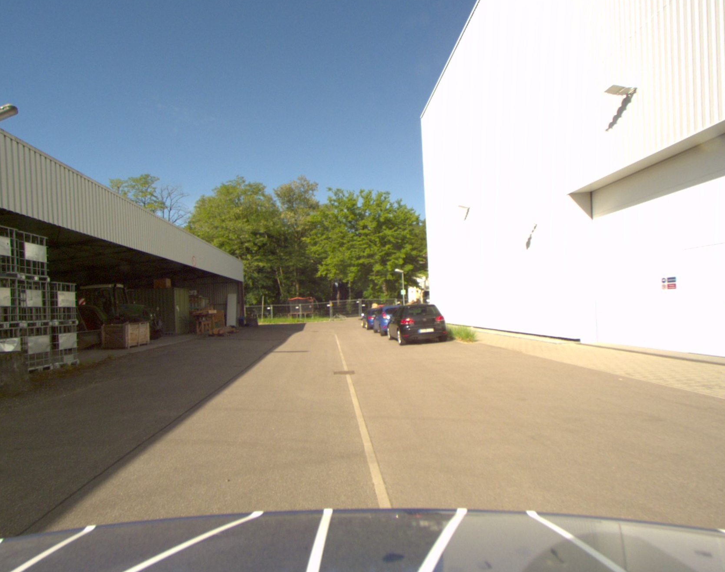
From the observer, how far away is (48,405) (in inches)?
260

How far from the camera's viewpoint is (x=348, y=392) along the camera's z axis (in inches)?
309

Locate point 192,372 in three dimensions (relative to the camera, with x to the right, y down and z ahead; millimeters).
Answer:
(-4554, 2278, 9967)

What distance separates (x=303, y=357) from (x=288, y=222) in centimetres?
3825

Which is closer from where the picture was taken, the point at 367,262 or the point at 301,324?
the point at 301,324

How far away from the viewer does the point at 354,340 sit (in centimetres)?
1897

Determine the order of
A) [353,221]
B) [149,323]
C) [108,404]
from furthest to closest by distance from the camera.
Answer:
[353,221] > [149,323] > [108,404]

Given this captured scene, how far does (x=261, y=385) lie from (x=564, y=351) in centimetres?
829

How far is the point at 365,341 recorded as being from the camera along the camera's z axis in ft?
59.4

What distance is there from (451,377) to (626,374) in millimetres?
3233

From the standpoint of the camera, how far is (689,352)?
360 inches

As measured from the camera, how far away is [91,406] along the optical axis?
6.40 meters

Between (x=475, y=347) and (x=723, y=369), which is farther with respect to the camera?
(x=475, y=347)

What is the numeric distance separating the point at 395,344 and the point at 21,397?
11916 mm

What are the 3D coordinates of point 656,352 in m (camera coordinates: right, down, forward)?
(6.92, 1.61, 10.03)

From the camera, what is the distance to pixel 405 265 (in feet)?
152

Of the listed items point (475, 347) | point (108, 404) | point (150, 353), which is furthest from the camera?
point (150, 353)

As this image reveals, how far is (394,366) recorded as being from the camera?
35.3ft

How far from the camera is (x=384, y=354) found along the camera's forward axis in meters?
13.3

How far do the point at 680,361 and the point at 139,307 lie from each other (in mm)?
20545

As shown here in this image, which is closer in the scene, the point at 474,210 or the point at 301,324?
the point at 474,210

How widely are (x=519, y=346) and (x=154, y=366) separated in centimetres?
1126

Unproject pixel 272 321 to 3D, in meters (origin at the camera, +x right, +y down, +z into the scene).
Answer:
(-9.95, 3.87, 41.80)
